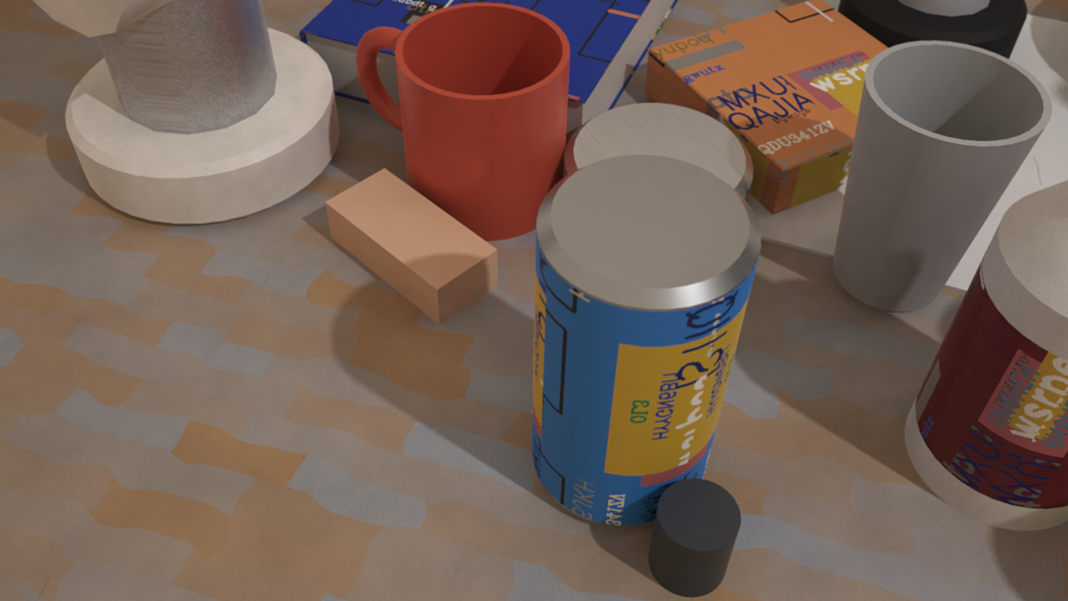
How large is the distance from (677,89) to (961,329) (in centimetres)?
21.9

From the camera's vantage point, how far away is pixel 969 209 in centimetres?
38.0

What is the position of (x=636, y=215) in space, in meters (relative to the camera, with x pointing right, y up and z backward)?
(0.030, 0.025, -0.292)

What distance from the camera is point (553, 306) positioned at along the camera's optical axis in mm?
293

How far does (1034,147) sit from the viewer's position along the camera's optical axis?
511 millimetres

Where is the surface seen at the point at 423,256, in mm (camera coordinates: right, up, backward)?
(-47, 19, -422)

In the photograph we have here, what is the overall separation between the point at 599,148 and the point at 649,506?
17.4 centimetres

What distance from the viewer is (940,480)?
14.38 inches

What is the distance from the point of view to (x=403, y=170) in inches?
19.46

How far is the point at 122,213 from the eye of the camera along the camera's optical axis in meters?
0.470

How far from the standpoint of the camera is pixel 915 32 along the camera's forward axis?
52.3 centimetres

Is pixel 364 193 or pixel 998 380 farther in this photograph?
pixel 364 193

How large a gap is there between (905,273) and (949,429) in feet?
0.271

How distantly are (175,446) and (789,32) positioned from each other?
369mm

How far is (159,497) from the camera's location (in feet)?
1.197

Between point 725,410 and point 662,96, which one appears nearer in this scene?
point 725,410

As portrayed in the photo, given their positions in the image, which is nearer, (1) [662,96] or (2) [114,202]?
(2) [114,202]
